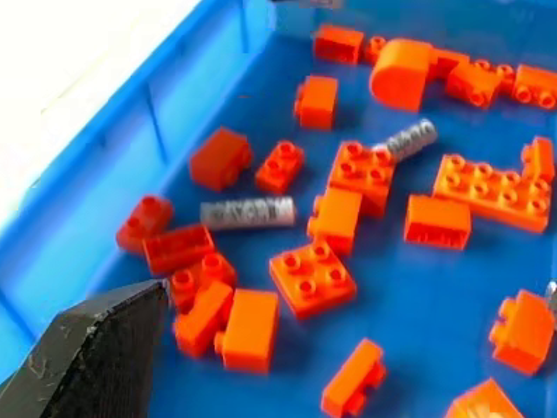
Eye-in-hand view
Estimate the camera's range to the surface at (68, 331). 72 mm
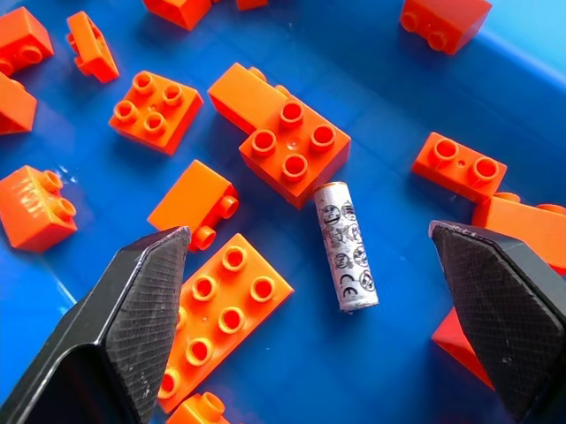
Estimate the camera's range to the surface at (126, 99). 167 mm
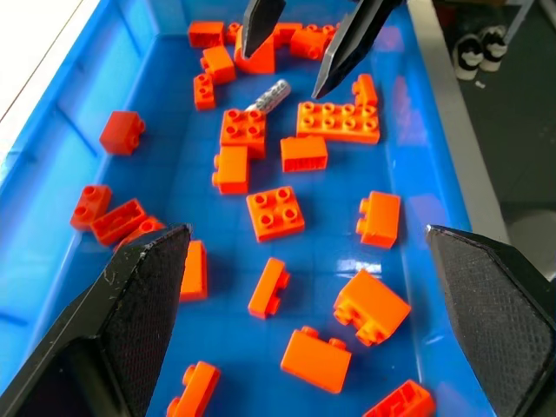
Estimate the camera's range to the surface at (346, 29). 194 mm
